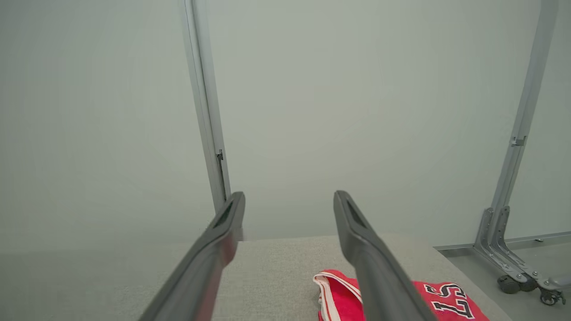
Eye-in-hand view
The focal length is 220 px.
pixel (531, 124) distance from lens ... 26.3 inches
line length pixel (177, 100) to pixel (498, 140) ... 40.0 inches
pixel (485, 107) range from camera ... 25.7 inches
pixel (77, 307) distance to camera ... 11.6 inches
